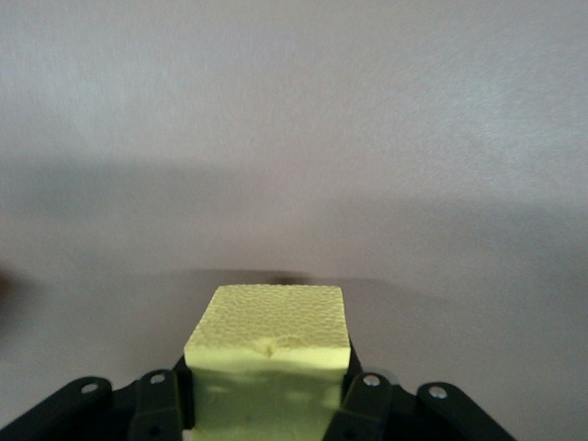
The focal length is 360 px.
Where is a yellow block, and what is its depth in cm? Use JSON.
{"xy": [268, 351], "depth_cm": 12.0}
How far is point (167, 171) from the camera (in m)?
0.196
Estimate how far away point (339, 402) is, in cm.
12.3
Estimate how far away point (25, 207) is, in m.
0.203
